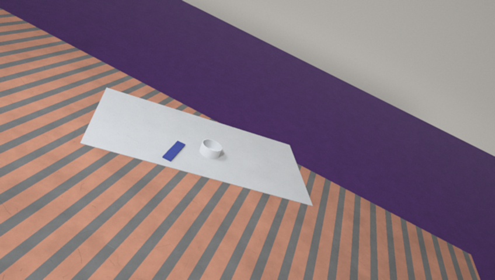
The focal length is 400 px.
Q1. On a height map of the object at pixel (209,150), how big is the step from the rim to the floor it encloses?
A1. about 0.8 inches

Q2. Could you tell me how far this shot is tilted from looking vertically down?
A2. about 64°

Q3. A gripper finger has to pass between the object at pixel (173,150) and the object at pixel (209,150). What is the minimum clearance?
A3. about 1.3 inches

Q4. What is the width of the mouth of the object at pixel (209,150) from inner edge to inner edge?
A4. about 1.7 inches

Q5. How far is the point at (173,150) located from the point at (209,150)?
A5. about 3.0 inches

